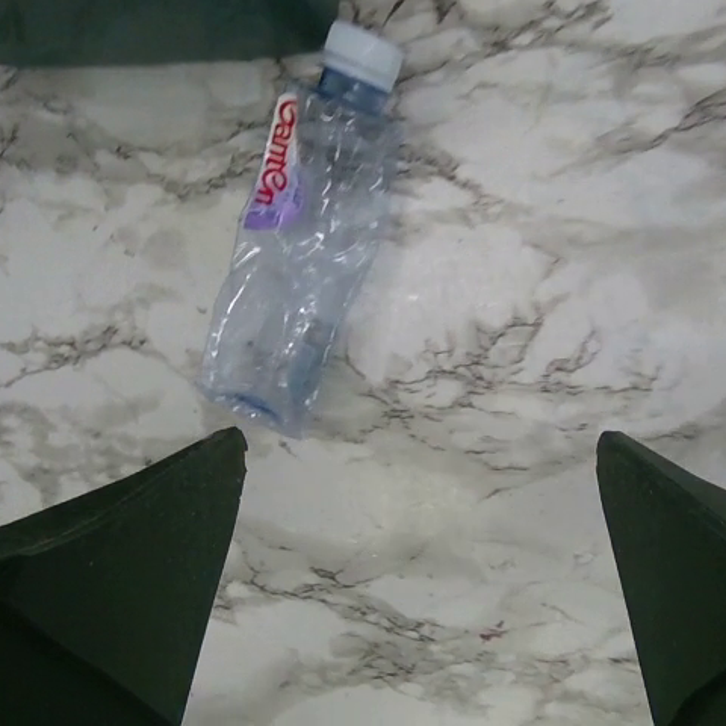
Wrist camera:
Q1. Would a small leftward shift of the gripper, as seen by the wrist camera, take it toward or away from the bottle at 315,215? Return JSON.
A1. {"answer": "toward"}

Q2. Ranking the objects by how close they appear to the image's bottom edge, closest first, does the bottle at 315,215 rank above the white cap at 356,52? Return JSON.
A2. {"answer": "yes"}

